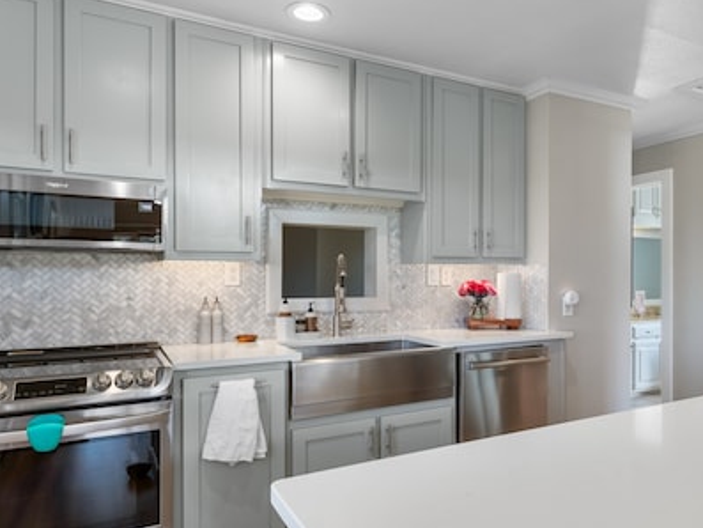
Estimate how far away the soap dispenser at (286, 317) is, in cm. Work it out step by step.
Endpoints: (285, 298), (285, 341)
Real span ≈ 21.8 cm
Span in the image = 341 - 298 = 43 px
Focal length ≈ 530 px
Depth = focal length · real span / span in the image = 530 · 21.8 / 43 = 268.7 cm
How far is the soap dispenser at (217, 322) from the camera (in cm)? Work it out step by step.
Endpoints: (217, 296), (217, 343)
Real span ≈ 23.0 cm
Span in the image = 343 - 296 = 47 px
Depth = focal length · real span / span in the image = 530 · 23.0 / 47 = 259.4 cm
